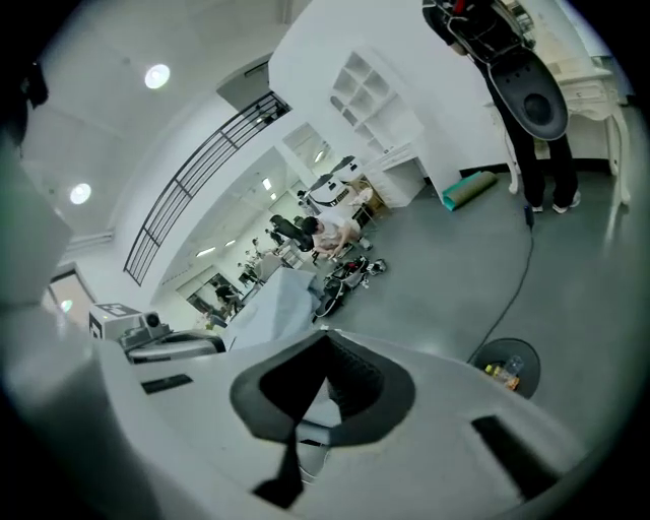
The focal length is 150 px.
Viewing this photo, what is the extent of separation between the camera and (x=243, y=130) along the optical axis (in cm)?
262.3

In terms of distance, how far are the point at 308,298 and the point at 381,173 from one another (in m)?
1.842

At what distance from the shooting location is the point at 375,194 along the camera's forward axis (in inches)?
93.89

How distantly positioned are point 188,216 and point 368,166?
12.189 ft

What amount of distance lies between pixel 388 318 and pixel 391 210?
1.700m

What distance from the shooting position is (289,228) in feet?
7.825

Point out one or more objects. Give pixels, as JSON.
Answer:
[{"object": "bin", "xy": [505, 369]}]

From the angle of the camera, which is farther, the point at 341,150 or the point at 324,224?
the point at 341,150

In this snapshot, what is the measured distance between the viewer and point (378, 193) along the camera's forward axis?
219.5 centimetres

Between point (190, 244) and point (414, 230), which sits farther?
point (190, 244)

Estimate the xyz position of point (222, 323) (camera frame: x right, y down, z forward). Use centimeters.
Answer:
(-168.3, 109.8, 205.5)

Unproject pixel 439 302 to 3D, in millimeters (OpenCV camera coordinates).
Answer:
(690, 294, 811)

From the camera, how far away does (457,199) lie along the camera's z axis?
3.734 ft

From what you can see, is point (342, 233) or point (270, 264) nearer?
point (342, 233)

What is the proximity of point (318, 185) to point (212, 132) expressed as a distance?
298.0 cm

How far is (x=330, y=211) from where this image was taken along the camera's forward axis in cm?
183.8

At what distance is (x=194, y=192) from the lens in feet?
8.645

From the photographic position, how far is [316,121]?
8.147 ft
